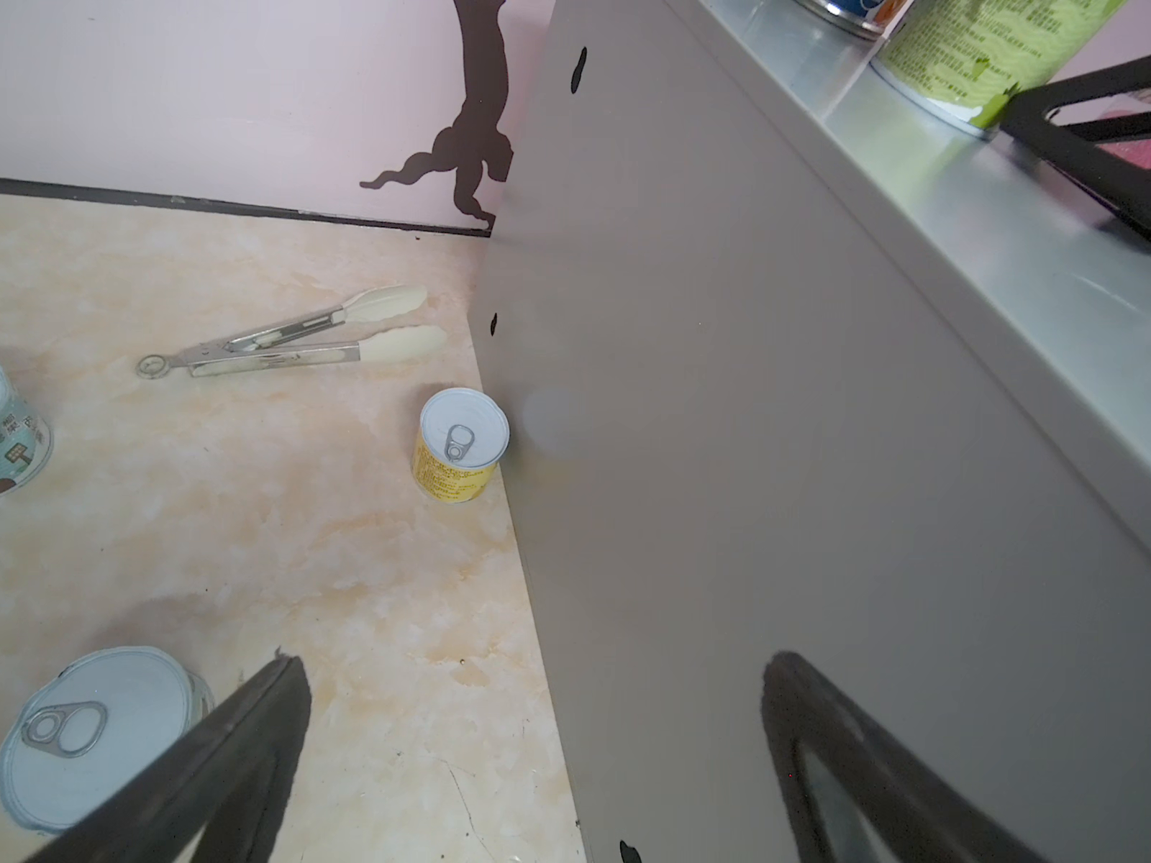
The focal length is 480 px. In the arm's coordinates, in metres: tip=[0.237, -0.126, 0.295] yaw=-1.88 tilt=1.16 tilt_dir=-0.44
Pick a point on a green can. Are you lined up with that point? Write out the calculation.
Green can: at (966, 52)
Going straight down, the gripper lands at: (399, 782)
Error right in the image ≈ 0.187 m
Error up in the image ≈ 0.238 m
Image right, in the arm's axes = (cos(yaw), sin(yaw)) = (cos(-1.88), sin(-1.88)) = (-0.304, -0.953)
Image up, in the arm's axes = (-sin(yaw), cos(yaw)) = (0.953, -0.304)
Move = error right × image right + error up × image up = 0.187 × (-0.304, -0.953) + 0.238 × (0.953, -0.304) = (0.170, -0.251) m
Goal = tip + move = (0.237, -0.126) + (0.170, -0.251) = (0.407, -0.377) m
Length of the move = √(0.170² + (-0.251)²) = 0.303 m
Lined up (within 0.02 m)? 0.303 ≥ 0.02, so no
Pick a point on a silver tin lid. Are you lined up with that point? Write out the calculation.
Silver tin lid: at (113, 711)
Going straight down, the gripper lands at: (399, 782)
Error right in the image ≈ -0.149 m
Error up in the image ≈ 0.023 m
Image right, in the arm's axes = (cos(yaw), sin(yaw)) = (cos(-1.88), sin(-1.88)) = (-0.304, -0.953)
Image up, in the arm's axes = (-sin(yaw), cos(yaw)) = (0.953, -0.304)
Move = error right × image right + error up × image up = -0.149 × (-0.304, -0.953) + 0.023 × (0.953, -0.304) = (0.067, 0.135) m
Goal = tip + move = (0.237, -0.126) + (0.067, 0.135) = (0.304, 0.009) m
Length of the move = √(0.067² + 0.135²) = 0.151 m
Lined up (within 0.02 m)? 0.151 ≥ 0.02, so no
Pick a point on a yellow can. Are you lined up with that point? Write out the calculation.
Yellow can: at (462, 426)
Going straight down, the gripper lands at: (399, 782)
Error right in the image ≈ 0.012 m
Error up in the image ≈ 0.220 m
Image right, in the arm's axes = (cos(yaw), sin(yaw)) = (cos(-1.88), sin(-1.88)) = (-0.304, -0.953)
Image up, in the arm's axes = (-sin(yaw), cos(yaw)) = (0.953, -0.304)
Move = error right × image right + error up × image up = 0.012 × (-0.304, -0.953) + 0.220 × (0.953, -0.304) = (0.206, -0.078) m
Goal = tip + move = (0.237, -0.126) + (0.206, -0.078) = (0.443, -0.204) m
Length of the move = √(0.206² + (-0.078)²) = 0.220 m
Lined up (within 0.02 m)? 0.220 ≥ 0.02, so no
